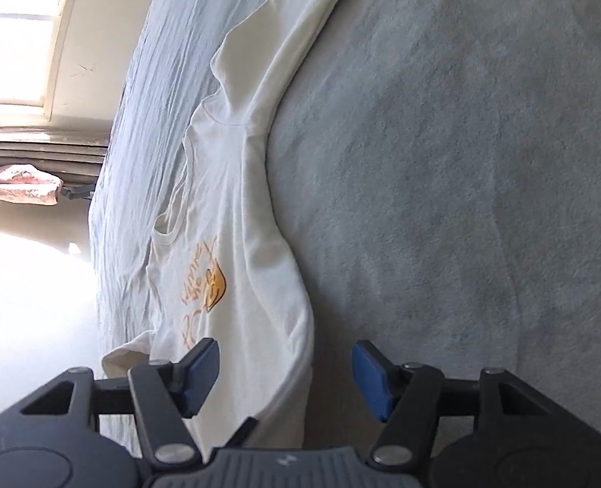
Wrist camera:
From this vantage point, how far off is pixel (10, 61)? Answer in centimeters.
175.4 centimeters
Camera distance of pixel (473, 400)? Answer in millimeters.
79 millimeters
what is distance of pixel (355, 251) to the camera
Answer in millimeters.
197 millimeters
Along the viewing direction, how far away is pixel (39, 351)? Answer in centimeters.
166.8 centimeters
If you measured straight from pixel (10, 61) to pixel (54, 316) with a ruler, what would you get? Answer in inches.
71.3 inches
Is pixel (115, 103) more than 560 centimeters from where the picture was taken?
no
